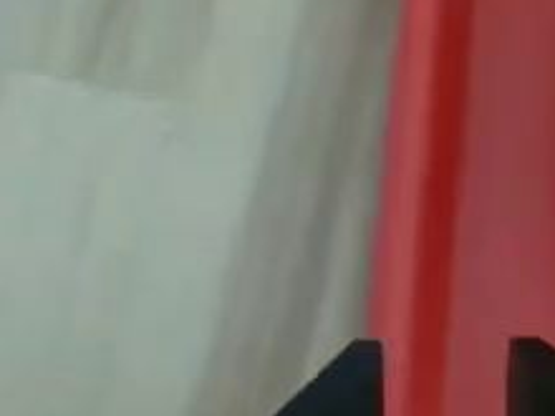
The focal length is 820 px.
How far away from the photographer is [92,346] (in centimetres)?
19.7

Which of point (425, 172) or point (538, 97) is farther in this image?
point (538, 97)

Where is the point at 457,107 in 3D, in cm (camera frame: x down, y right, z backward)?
(-2.6, 4.7, -20.8)

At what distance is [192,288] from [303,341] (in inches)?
1.17

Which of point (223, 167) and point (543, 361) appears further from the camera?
point (223, 167)

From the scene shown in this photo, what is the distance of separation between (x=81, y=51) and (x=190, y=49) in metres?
0.03

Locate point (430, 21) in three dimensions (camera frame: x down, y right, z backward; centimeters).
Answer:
(-4.4, 3.6, -19.2)

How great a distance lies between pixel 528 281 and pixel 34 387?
0.12 m

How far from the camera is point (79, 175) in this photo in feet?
0.68

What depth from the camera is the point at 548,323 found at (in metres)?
0.20

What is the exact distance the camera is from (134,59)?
0.21 metres

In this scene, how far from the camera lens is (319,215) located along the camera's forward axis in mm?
205

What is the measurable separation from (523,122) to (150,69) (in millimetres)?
98

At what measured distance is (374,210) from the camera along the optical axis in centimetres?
20.6

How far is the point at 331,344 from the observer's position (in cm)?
19.7

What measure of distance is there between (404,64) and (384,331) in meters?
0.06

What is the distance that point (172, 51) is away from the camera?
0.707 feet

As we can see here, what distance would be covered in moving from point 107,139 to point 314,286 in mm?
63

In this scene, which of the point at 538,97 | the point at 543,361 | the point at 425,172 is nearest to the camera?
the point at 543,361

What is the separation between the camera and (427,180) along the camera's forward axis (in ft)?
0.62

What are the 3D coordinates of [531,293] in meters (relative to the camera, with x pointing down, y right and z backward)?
(0.022, 0.064, -0.199)

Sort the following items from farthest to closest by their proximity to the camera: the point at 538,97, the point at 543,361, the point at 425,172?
the point at 538,97 → the point at 425,172 → the point at 543,361
